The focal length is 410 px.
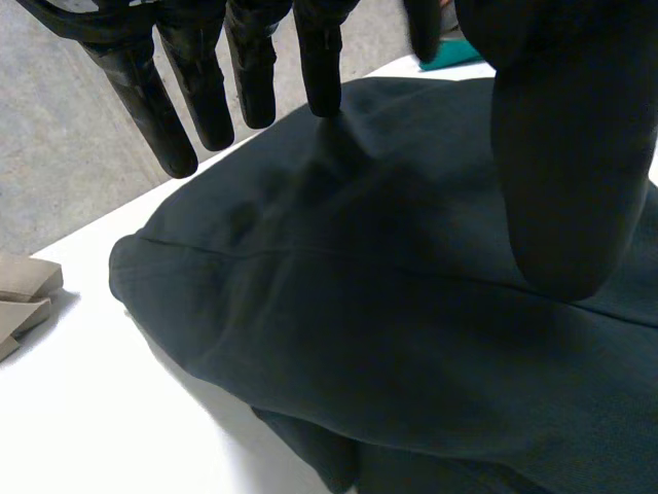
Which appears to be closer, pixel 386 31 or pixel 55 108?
pixel 55 108

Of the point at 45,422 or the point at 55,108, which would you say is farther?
the point at 55,108

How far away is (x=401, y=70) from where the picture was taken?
0.80 meters

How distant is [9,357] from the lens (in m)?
0.34

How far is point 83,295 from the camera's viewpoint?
1.323 feet

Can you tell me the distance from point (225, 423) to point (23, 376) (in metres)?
0.21

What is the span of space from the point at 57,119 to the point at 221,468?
0.65 m

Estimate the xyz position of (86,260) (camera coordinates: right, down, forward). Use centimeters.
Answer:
(-30.3, 1.3, 49.9)

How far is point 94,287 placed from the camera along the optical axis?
0.41 metres

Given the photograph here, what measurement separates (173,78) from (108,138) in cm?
15.0

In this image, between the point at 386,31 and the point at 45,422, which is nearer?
the point at 45,422

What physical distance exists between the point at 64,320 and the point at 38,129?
405mm

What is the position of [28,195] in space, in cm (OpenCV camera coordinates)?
(-47.3, -8.7, 62.7)

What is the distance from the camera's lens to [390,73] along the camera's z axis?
2.693 ft

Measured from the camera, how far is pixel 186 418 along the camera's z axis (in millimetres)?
224

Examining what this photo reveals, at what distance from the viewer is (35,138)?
61.5 cm

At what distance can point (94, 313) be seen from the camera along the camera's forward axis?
0.36m
